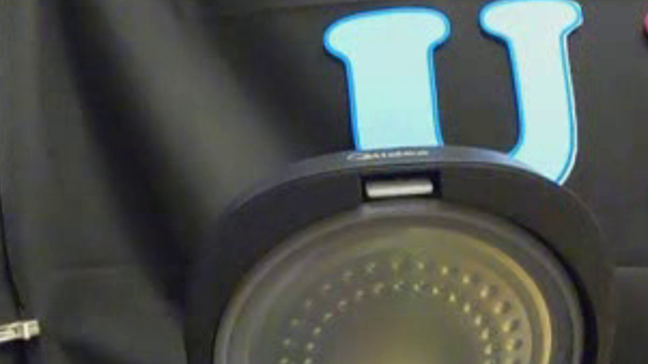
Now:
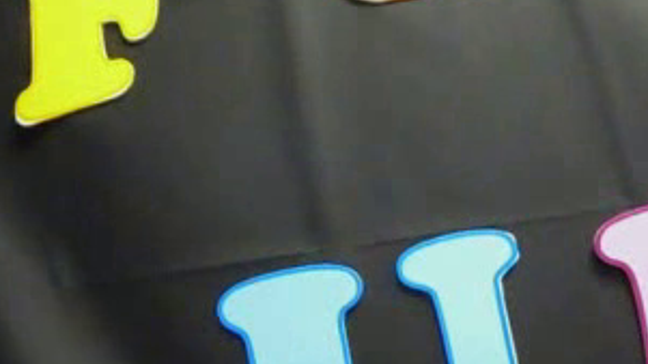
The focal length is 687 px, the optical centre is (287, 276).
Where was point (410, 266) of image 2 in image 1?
[491, 17]
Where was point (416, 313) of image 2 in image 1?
[493, 54]
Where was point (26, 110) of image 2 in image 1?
out of view
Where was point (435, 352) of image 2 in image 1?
[507, 87]
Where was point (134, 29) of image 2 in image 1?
out of view
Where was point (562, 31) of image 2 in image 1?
out of view
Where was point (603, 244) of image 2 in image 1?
out of view
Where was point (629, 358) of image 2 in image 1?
out of view
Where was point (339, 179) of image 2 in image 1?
out of view
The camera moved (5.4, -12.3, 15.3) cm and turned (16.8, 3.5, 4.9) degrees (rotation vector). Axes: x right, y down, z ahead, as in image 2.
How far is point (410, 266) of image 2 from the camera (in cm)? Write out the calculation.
Same point in image 1: (491, 17)
Lens distortion: too large to triangulate
Estimated depth ≈ 72.2 cm
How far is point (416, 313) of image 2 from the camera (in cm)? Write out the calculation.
Same point in image 1: (493, 54)
Lens distortion: too large to triangulate
Estimated depth ≈ 72.0 cm
